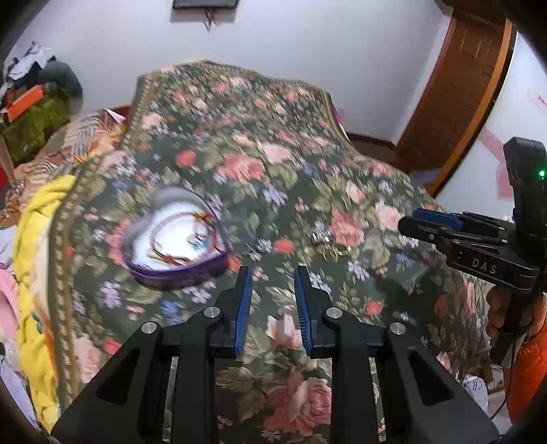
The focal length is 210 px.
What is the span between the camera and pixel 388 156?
6.081ft

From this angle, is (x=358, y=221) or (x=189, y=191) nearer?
(x=189, y=191)

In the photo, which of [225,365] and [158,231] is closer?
[225,365]

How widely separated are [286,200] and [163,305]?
170mm

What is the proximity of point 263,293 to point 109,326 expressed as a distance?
0.473 ft

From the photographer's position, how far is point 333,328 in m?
0.07

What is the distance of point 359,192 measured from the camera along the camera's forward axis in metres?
0.29

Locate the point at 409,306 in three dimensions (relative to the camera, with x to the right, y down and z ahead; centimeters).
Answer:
(14.5, 9.3, 17.7)

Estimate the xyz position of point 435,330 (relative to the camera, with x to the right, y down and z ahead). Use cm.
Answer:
(16.4, 11.3, 14.5)

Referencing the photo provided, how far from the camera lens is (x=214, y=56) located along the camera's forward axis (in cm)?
99.3

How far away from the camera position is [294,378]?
131mm

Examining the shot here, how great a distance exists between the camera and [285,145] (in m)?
0.33

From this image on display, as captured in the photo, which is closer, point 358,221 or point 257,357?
point 257,357

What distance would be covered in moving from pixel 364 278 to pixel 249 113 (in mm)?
484

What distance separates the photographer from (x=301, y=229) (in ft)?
0.79

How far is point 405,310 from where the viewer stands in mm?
177

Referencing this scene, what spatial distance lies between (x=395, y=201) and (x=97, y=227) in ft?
1.24

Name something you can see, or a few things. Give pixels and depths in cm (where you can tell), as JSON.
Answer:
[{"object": "floral bedspread", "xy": [274, 164], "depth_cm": 27.5}, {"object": "wooden door", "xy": [458, 89]}, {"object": "purple heart-shaped box", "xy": [178, 236], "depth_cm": 17.2}, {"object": "yellow blanket", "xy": [35, 247]}]
